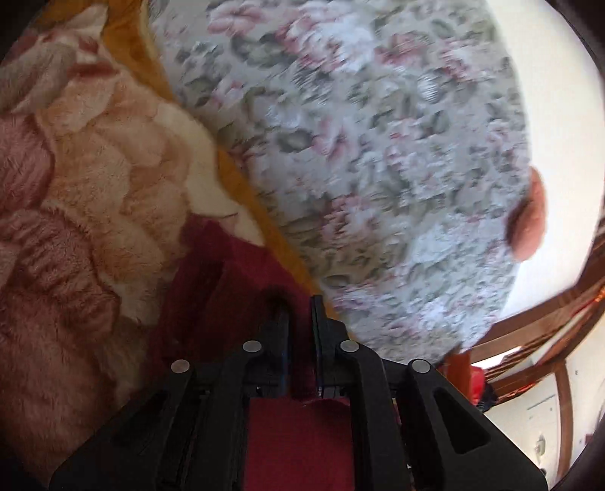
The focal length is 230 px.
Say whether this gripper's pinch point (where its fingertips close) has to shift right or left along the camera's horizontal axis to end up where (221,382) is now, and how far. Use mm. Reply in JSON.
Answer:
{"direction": "left", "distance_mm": 23}

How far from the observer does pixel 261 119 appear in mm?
233

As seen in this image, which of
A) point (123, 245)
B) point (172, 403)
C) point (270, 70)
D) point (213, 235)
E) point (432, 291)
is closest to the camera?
point (172, 403)

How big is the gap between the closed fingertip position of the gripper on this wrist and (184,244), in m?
0.098

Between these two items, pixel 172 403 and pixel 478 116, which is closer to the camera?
pixel 172 403

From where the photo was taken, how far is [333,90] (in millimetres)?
230

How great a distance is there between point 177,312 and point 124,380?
0.054 meters

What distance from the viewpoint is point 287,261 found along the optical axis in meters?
0.315

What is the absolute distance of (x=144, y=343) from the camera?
0.344 ft

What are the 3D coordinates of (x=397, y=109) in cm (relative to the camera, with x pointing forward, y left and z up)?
(26.0, -13.6, 19.2)

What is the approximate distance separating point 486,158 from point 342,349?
17.85 inches

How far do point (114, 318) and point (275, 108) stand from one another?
0.820 feet

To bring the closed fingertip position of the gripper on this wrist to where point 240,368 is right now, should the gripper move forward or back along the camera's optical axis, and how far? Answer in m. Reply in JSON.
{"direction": "back", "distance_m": 0.065}

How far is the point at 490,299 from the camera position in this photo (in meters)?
0.537

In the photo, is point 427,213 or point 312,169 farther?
point 427,213

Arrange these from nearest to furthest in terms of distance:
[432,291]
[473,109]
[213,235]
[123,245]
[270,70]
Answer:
1. [123,245]
2. [213,235]
3. [270,70]
4. [473,109]
5. [432,291]

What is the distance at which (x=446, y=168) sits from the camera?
1.044 feet

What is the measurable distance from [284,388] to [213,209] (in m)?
0.178

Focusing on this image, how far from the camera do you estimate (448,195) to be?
34.7 centimetres

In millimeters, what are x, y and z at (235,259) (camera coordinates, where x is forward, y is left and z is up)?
(147, 42, -7)

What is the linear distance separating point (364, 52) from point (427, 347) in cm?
72.0

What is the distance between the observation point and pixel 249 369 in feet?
0.227

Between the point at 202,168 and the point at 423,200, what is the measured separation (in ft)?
1.075

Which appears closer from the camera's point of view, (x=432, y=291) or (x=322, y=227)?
(x=322, y=227)

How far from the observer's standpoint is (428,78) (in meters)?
0.239

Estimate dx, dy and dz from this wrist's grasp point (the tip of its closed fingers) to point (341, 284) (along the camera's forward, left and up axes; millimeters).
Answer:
(251, -70, -25)

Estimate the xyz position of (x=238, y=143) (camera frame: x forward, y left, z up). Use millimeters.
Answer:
(246, 71, 122)
